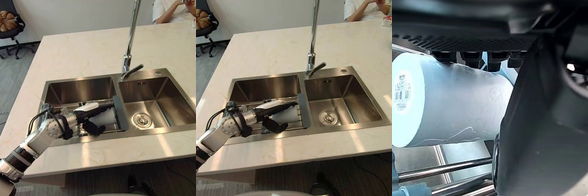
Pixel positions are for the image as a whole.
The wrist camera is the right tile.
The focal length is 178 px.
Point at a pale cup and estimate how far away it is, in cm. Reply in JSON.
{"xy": [438, 102], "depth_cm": 10.2}
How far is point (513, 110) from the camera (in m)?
0.062
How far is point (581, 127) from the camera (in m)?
0.047
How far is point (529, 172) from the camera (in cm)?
6.3
